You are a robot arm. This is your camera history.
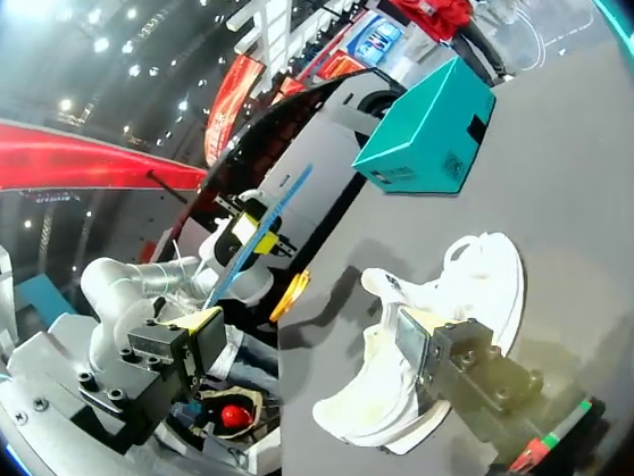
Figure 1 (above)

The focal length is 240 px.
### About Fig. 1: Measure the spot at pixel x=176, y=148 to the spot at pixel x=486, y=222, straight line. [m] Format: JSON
{"estimate_m": 6.97}

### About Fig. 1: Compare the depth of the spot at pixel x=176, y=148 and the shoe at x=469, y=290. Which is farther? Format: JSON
{"estimate": "spot at pixel x=176, y=148"}

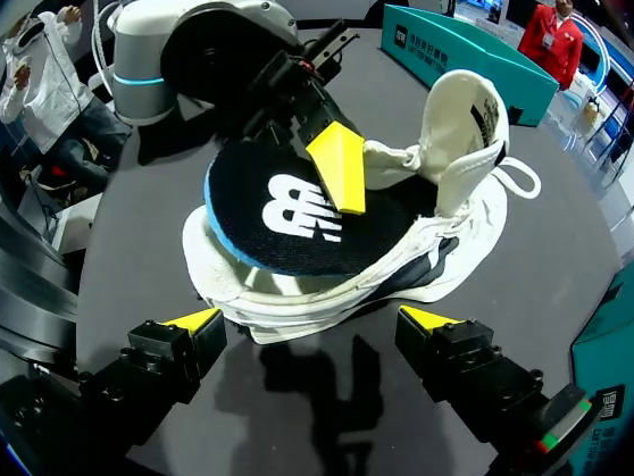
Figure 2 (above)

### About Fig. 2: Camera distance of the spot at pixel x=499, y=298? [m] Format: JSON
{"estimate_m": 0.19}

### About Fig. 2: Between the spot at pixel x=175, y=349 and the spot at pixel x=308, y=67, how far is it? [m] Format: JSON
{"estimate_m": 0.15}

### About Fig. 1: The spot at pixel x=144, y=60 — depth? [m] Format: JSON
{"estimate_m": 3.07}

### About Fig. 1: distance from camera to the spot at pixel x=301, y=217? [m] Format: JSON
{"estimate_m": 2.64}

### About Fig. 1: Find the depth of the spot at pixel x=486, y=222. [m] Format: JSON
{"estimate_m": 0.30}

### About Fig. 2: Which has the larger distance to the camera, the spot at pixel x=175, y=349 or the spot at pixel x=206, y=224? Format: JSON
{"estimate": "spot at pixel x=206, y=224"}

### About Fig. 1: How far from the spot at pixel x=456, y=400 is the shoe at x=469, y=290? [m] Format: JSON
{"estimate_m": 0.18}

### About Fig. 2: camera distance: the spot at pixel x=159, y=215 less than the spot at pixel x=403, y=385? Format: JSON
{"estimate": false}

